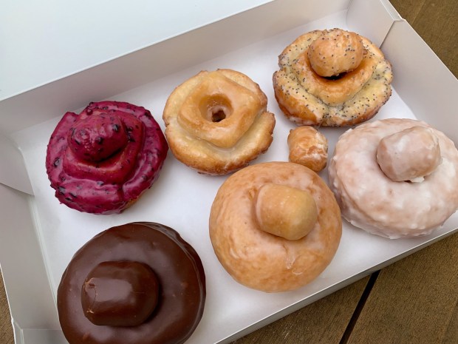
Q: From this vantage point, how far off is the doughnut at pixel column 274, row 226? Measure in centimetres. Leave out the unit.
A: 40.6
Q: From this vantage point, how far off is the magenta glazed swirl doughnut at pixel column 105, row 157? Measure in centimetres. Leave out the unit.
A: 45.6
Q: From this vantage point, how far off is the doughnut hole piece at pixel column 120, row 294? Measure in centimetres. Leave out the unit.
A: 38.0
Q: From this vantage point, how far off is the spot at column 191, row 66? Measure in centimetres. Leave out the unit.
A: 52.8
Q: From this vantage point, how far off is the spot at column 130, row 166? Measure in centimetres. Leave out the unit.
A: 46.4
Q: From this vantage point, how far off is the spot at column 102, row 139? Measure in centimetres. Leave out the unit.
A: 44.3
